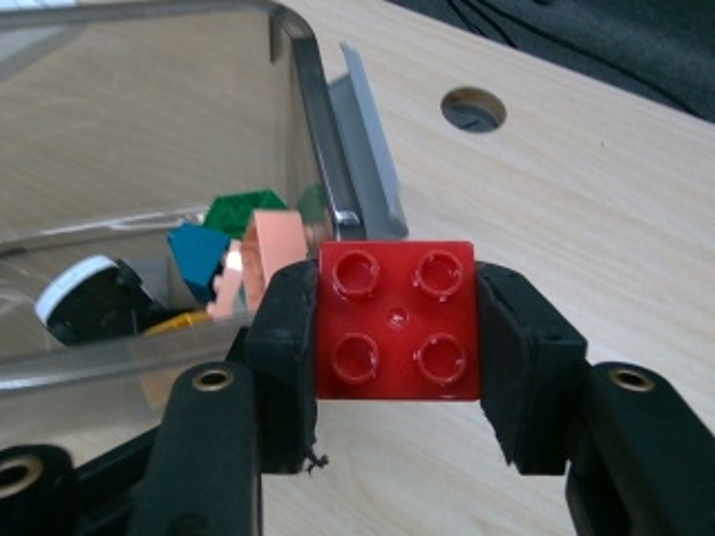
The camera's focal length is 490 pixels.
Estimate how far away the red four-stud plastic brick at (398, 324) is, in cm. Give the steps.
Real size ≈ 3.2 cm
Edges: (398, 242), (398, 398)
Size in pixels = 398 - 242 = 156 px
Depth = focal length * real size / size in pixels = 490 * 3.2 / 156 = 10.1 cm
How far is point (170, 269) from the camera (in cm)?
28.8
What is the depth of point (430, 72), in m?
0.387
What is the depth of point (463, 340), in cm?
9.4
